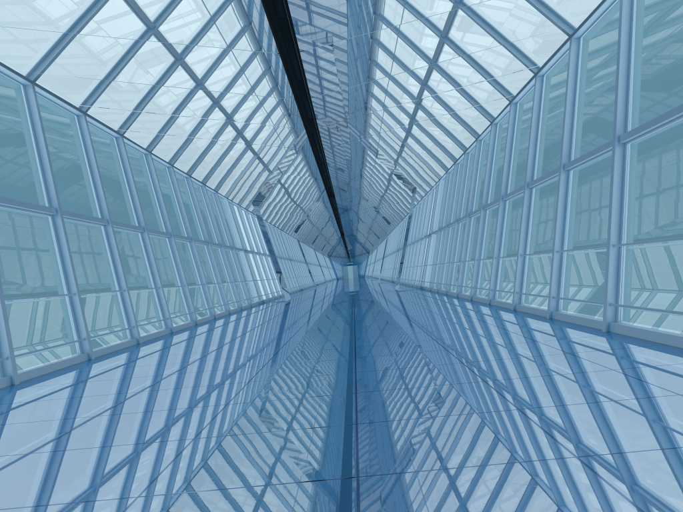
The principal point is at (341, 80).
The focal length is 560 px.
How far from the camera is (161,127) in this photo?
12.2 meters

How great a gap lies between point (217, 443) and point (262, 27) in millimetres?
4056

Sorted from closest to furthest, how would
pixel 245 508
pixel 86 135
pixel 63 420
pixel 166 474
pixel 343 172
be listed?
pixel 245 508 → pixel 166 474 → pixel 63 420 → pixel 86 135 → pixel 343 172

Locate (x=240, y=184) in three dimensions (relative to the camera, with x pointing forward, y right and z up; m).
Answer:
(19.82, -3.55, -3.66)

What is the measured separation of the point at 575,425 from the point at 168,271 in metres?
27.3

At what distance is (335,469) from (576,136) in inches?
1246

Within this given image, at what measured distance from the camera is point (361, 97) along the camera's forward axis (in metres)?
9.68

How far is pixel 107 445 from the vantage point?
3511mm

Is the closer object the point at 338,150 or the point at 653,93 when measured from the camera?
the point at 338,150

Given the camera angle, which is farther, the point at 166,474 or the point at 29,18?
the point at 29,18

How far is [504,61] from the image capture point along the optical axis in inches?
400

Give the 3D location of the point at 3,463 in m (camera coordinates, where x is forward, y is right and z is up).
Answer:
(3.33, -2.00, -2.26)

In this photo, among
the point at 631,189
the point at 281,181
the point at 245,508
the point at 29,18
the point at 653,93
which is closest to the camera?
the point at 245,508

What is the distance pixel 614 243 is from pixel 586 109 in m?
29.0

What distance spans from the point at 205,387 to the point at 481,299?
9.36 m

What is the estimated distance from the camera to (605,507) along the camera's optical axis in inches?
81.4

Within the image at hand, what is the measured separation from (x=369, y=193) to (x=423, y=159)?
495cm

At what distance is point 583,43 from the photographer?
37.9 m

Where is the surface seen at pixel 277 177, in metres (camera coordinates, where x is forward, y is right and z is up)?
(17.16, -1.94, -2.95)

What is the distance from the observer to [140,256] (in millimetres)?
27932

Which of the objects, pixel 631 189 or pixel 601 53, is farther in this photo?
pixel 601 53

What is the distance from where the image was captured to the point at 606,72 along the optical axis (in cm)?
3669

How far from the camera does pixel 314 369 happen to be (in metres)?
5.68
